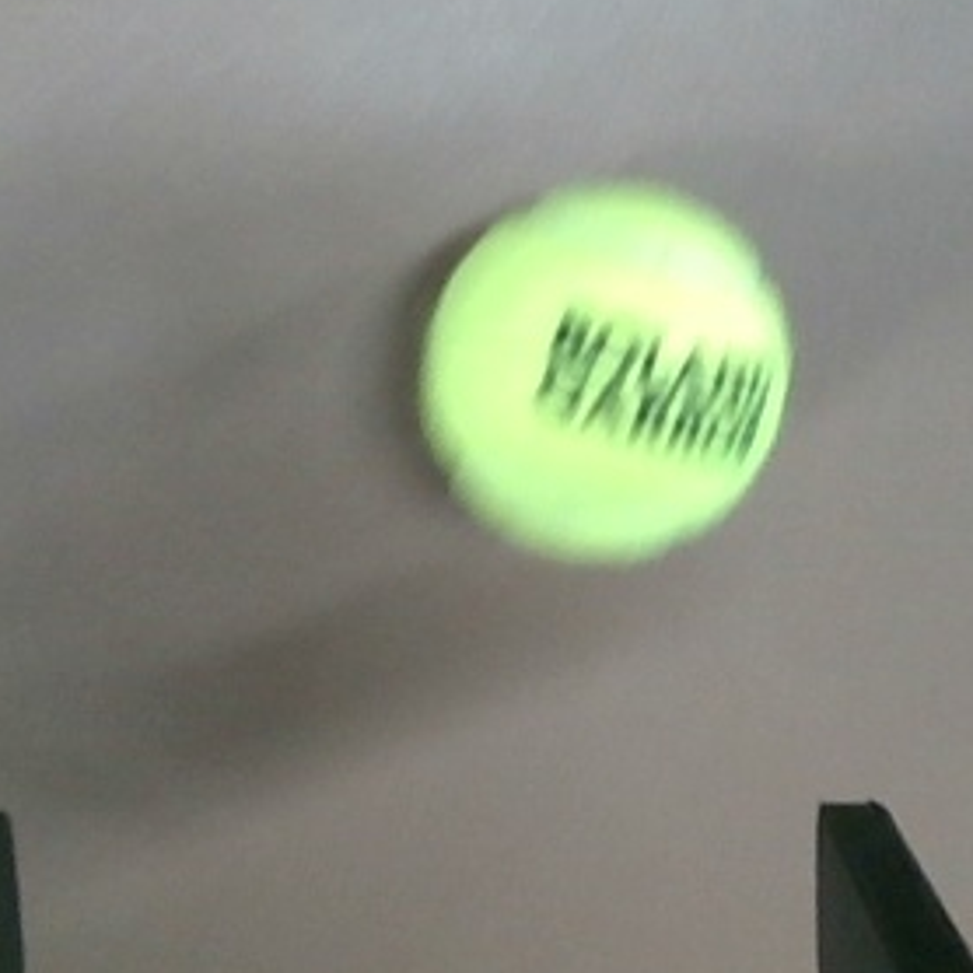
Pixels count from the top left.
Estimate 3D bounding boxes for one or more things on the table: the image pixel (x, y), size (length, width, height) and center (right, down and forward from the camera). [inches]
- yellow-green tennis ball: [607, 369]; [2.7, 2.5, 2.0]; [0.8, -1.0, 10.3] in

